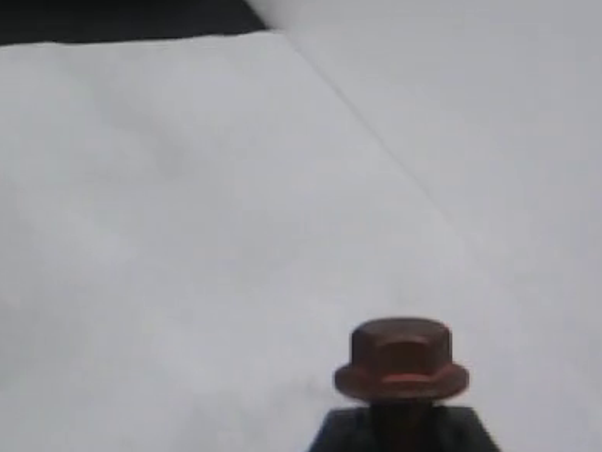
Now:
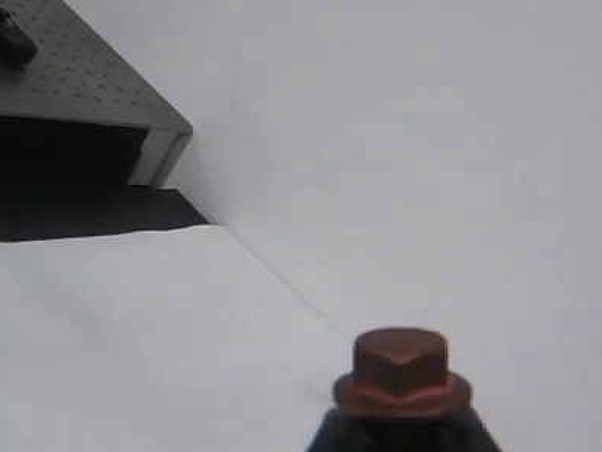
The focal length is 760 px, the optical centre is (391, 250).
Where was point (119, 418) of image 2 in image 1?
[208, 255]
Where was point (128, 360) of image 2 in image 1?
[209, 190]
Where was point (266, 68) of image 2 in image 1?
out of view
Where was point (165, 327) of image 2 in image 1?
[240, 153]
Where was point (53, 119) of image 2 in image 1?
out of view
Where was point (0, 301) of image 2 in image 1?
[75, 117]
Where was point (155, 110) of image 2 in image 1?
out of view
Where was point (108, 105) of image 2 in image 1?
out of view
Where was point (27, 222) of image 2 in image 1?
[86, 20]
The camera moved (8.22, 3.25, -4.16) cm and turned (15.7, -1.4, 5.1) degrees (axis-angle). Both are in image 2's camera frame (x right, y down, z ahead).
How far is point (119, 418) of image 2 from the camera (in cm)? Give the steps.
Same point in image 1: (208, 255)
Lens distortion: small
With the camera's turn undone = (208, 255) rotated by (-15.7, 1.4, -5.1) degrees = (231, 485)
Parallax in x = 231 - 119 = 112 px
Pixels from centre = 231 - 391 = -160 px
Depth = (focal length · move right - pixels from centre · move ahead) / parallax = (760 · 8.22 - (-160) · (-4.16)) / 112 = (6247.2 - 665.6) / 112 = 5581.6 / 112 = 49.8 cm
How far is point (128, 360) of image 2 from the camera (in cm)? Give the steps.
Same point in image 1: (209, 190)
Lens distortion: small
With the camera's turn undone = (209, 190) rotated by (-15.7, 1.4, -5.1) degrees = (230, 416)
Parallax in x = 230 - 128 = 102 px
Pixels from centre = 230 - 391 = -161 px
Depth = (focal length · move right - pixels from centre · move ahead) / parallax = (760 · 8.22 - (-161) · (-4.16)) / 102 = (6247.2 - 669.76) / 102 = 5577.44 / 102 = 54.7 cm
